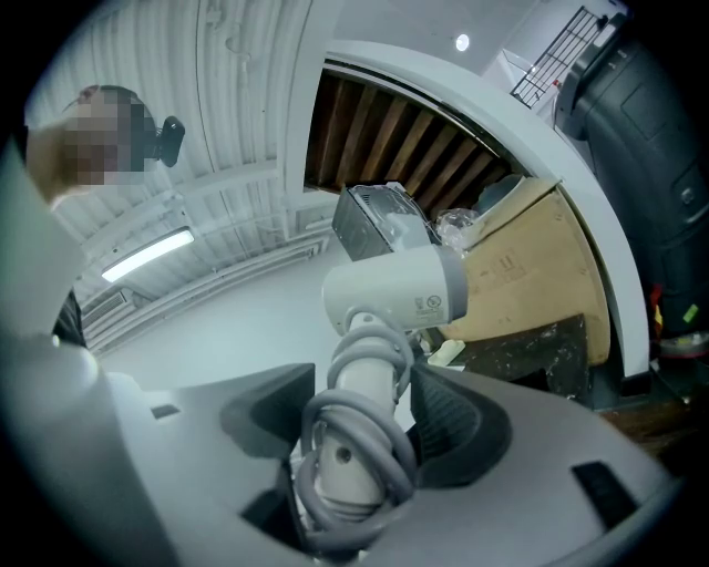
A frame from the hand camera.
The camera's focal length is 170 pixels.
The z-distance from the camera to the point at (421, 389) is 0.1 m.
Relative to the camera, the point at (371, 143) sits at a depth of 1.5 m.
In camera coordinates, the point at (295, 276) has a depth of 2.8 m.
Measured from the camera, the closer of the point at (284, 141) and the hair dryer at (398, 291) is the hair dryer at (398, 291).
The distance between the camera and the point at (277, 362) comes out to 2.1 m.
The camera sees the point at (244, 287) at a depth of 2.4 m.
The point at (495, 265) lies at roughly 0.3 m from the camera.
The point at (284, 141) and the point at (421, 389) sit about 1.8 m from each other.
